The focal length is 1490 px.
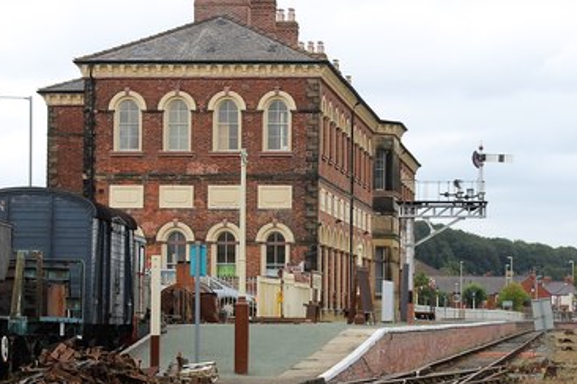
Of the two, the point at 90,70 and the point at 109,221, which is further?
the point at 90,70

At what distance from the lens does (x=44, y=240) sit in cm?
2500

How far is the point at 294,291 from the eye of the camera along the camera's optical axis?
147ft

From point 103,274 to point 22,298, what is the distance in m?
3.01

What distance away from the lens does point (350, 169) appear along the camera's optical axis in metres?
59.5

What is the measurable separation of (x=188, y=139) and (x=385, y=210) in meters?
22.0

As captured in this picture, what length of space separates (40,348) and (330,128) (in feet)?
100

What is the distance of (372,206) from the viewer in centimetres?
6907

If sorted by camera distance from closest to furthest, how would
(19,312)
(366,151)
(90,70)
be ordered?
(19,312) < (90,70) < (366,151)

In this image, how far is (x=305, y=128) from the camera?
163ft

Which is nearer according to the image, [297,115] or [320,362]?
[320,362]

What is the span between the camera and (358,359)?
30.4 m

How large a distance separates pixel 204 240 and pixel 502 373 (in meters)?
19.3

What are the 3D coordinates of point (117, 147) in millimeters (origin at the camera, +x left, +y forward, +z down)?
(5722, 49980, -1503)

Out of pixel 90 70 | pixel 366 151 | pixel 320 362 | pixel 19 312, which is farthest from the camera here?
pixel 366 151

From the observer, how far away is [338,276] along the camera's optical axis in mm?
56382

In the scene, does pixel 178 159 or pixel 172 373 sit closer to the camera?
pixel 172 373

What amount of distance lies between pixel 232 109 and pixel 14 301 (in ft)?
93.4

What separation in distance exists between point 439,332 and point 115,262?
18781mm

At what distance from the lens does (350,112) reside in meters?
59.3

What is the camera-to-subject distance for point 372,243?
68992mm

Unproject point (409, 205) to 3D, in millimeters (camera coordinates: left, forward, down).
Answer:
(-5279, 65181, 586)

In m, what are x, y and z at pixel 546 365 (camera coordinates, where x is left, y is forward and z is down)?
(-5.99, 34.50, 4.05)
